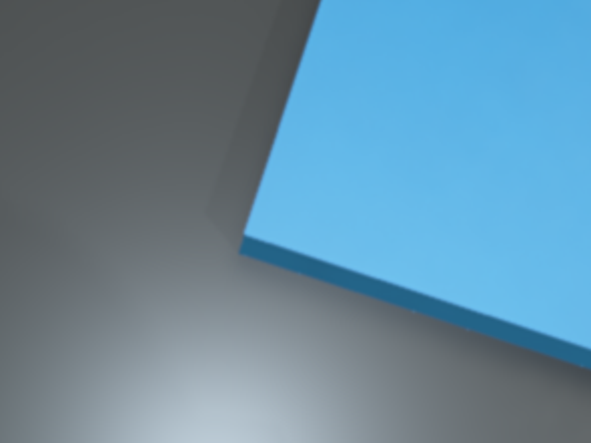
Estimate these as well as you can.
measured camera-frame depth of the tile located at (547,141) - 143mm
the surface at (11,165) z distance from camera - 132mm
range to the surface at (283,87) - 148mm
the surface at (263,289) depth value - 131mm
